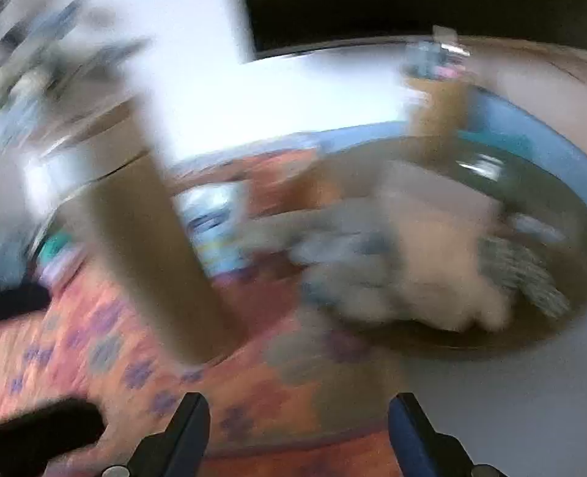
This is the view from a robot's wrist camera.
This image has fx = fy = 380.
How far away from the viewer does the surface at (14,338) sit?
about 35.8 centimetres

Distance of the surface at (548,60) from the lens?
about 53.4 centimetres

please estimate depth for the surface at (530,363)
about 24.2 centimetres

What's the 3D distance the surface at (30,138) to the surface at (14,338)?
about 28.3 centimetres

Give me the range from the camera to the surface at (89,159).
about 17.7 centimetres

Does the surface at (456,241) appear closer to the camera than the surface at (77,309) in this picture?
yes

